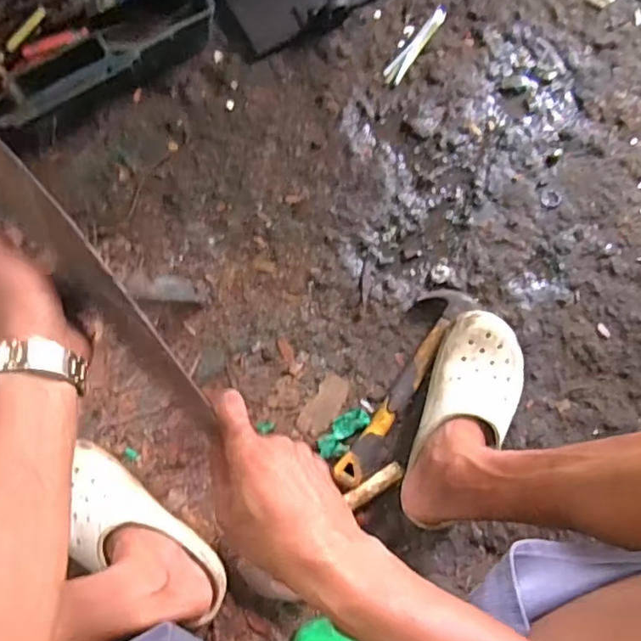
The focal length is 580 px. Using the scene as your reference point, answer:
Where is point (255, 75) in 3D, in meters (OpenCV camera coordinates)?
(-0.090, -0.337, 0.796)

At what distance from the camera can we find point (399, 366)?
2.402 feet

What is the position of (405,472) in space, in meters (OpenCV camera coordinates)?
(0.102, 0.182, 0.687)

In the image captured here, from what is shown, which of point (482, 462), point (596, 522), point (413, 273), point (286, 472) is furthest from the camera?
point (413, 273)

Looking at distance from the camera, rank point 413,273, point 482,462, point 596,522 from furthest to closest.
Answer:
point 413,273 > point 482,462 > point 596,522

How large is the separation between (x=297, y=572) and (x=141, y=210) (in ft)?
1.85

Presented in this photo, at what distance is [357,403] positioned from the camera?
0.73 m

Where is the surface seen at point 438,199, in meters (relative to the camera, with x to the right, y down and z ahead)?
(0.160, -0.164, 0.779)

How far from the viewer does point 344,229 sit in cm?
76.9

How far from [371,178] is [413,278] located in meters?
0.15

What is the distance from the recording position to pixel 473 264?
760 mm

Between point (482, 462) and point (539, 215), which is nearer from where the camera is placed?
point (482, 462)

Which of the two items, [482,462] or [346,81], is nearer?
[482,462]

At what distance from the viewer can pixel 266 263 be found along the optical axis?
0.76 meters

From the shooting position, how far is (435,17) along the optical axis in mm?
795

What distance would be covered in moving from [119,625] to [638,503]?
45.8cm

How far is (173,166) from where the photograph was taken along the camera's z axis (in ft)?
2.55

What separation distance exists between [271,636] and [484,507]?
0.31 meters

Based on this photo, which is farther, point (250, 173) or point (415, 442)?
point (250, 173)

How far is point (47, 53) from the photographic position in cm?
74.0

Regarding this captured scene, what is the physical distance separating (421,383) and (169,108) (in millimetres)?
502

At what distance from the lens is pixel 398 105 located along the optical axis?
0.80m
